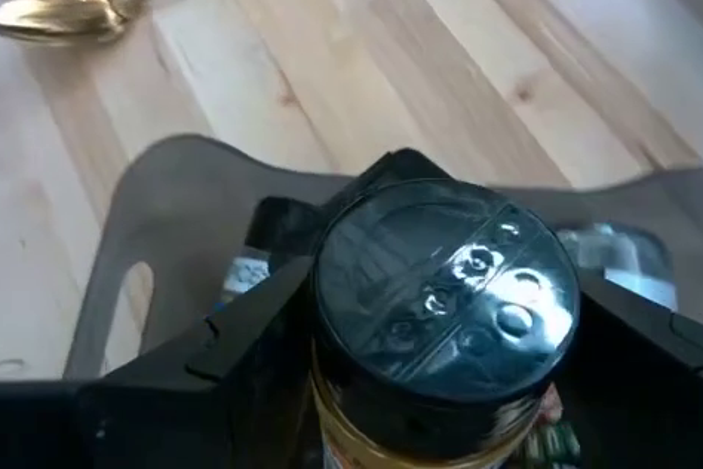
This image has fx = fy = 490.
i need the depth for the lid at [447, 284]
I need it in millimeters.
~81 millimeters
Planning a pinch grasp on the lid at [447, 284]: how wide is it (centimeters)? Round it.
~4 centimeters
